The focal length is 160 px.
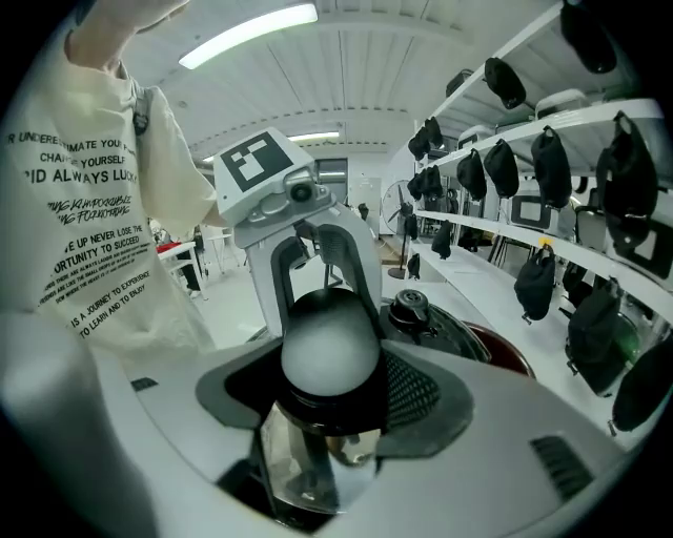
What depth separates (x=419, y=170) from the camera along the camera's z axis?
52.55 inches

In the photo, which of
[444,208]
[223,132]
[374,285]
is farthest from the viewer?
[444,208]

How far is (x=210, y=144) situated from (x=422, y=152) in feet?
14.356

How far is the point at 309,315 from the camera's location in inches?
3.83

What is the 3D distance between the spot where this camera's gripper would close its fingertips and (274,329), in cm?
4.0

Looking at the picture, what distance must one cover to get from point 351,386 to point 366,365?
1.3cm

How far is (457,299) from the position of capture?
1.404 metres

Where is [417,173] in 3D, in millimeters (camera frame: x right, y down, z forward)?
(809, -882, 1313)

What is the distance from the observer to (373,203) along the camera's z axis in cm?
405.6

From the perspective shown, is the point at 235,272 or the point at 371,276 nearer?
the point at 371,276

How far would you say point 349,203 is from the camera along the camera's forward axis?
4.176 meters

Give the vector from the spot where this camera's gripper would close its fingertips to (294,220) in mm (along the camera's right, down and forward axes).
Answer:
(-30, -95, 37)

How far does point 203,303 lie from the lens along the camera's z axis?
175.8cm

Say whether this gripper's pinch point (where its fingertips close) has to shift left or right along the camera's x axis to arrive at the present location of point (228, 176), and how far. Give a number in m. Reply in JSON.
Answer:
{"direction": "left", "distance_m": 0.088}

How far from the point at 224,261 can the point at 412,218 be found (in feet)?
12.323

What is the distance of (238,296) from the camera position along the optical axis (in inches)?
75.81

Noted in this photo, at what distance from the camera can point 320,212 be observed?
14.8 centimetres

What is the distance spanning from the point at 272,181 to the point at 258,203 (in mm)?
26

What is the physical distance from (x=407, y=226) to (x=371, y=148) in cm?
365.5

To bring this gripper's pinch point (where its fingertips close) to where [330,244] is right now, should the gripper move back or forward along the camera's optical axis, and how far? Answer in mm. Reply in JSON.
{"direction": "forward", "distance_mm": 60}

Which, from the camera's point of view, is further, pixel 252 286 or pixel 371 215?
pixel 371 215

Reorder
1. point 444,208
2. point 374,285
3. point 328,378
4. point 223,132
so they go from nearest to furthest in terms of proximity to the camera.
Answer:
point 328,378, point 374,285, point 223,132, point 444,208

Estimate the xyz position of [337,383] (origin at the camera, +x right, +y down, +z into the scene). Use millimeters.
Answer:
(1, 58, 67)

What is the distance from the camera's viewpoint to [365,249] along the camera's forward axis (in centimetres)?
13.6

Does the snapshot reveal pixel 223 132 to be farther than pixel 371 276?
Yes

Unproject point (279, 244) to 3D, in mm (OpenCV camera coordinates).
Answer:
(-49, -19, 137)
